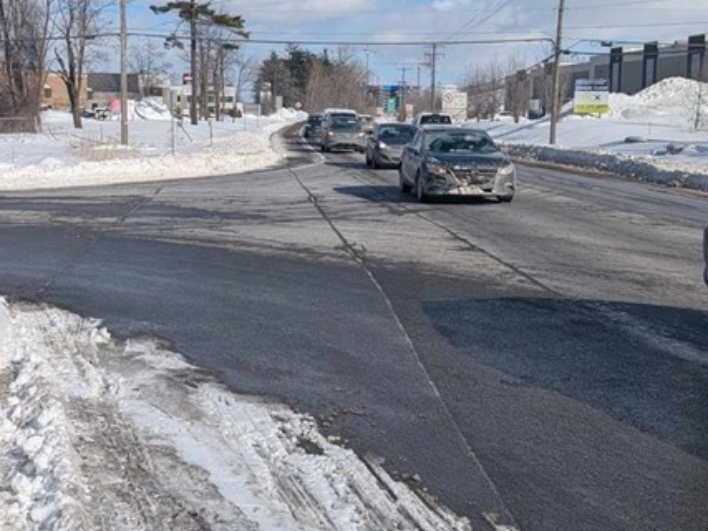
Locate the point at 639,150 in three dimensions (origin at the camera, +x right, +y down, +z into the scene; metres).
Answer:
(11.91, -4.84, 41.94)

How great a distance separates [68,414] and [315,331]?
282 centimetres

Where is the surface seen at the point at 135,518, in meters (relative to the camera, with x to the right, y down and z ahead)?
(-1.01, 1.16, 4.62)

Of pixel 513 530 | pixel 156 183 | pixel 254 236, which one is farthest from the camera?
pixel 156 183

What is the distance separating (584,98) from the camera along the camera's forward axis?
71232 millimetres

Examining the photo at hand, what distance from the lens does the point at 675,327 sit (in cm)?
867

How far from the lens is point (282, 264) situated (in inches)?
471

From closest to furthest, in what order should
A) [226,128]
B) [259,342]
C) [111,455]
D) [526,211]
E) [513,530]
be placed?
[513,530] < [111,455] < [259,342] < [526,211] < [226,128]

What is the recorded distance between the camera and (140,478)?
511 centimetres

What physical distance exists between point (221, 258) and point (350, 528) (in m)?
8.24

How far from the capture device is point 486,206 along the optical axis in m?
19.4

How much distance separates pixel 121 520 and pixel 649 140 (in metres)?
45.8

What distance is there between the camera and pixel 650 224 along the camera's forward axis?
54.9 feet

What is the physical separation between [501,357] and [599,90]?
68.2 metres

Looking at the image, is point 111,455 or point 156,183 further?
point 156,183

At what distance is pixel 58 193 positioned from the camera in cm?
2324

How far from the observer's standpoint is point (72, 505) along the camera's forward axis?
15.1ft

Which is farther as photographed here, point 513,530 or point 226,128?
point 226,128

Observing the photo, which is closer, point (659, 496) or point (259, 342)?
point (659, 496)

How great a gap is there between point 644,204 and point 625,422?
15.4 m

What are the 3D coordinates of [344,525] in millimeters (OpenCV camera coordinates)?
(-48, 1176, 4587)

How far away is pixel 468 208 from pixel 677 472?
13.8m

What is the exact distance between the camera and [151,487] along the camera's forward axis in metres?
5.00
